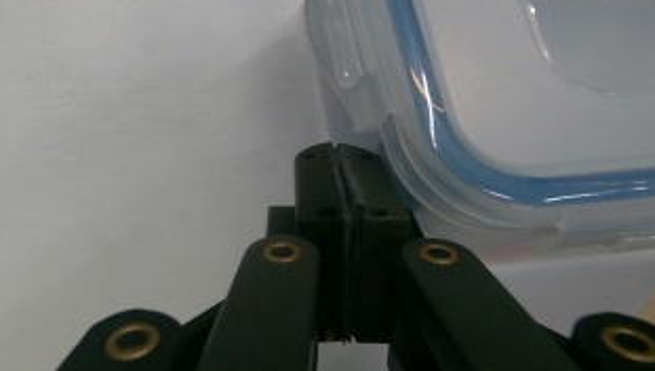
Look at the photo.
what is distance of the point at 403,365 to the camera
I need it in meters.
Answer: about 0.078 m
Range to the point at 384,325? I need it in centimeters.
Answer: about 8.4 cm
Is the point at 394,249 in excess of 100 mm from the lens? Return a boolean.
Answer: false
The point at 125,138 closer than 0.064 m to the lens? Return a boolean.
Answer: false
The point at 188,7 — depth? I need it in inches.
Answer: about 6.3 in
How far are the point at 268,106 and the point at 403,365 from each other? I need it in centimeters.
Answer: about 9.6 cm
